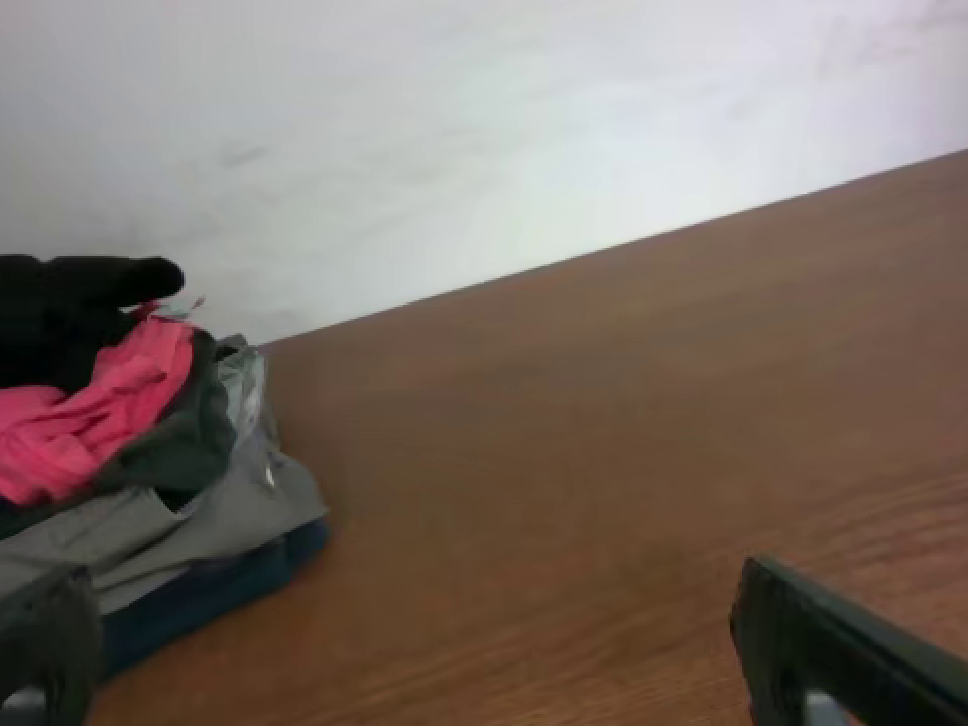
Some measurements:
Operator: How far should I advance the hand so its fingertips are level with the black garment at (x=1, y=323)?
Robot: 24.7 cm more.
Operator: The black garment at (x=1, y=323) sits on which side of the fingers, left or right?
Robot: left
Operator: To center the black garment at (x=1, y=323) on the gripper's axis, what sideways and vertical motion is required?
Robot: You'd move 22.3 cm left and 6.0 cm down.
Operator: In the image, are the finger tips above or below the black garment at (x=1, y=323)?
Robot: The finger tips appear below the black garment at (x=1, y=323) in the image.
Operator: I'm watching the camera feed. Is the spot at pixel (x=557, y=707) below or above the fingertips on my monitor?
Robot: The spot at pixel (x=557, y=707) appears below the fingertips in the 2D image.
